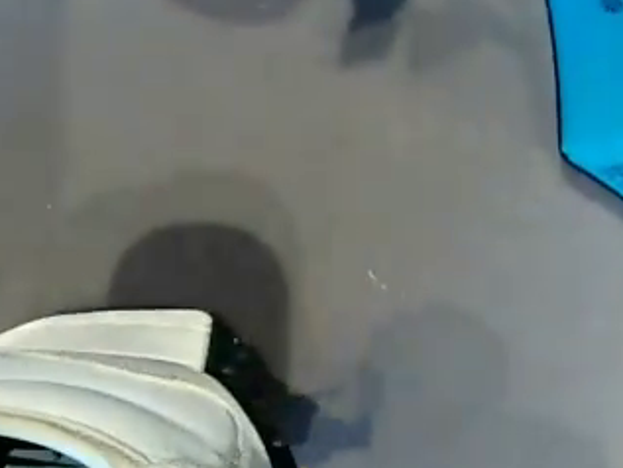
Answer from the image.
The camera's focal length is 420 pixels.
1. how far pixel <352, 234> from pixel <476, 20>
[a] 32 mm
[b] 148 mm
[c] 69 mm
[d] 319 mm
[b] 148 mm
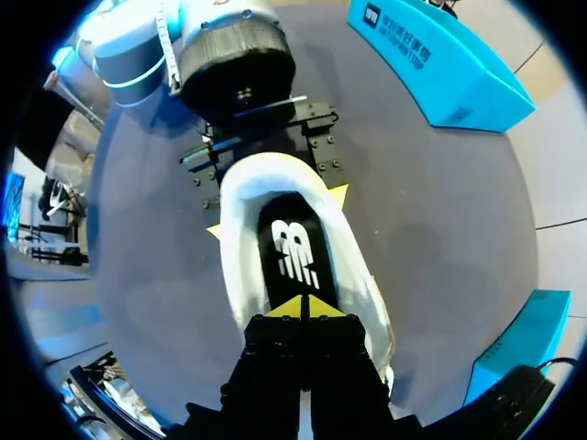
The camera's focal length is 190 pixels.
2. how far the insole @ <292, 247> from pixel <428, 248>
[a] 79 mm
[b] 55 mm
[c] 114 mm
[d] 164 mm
[d] 164 mm
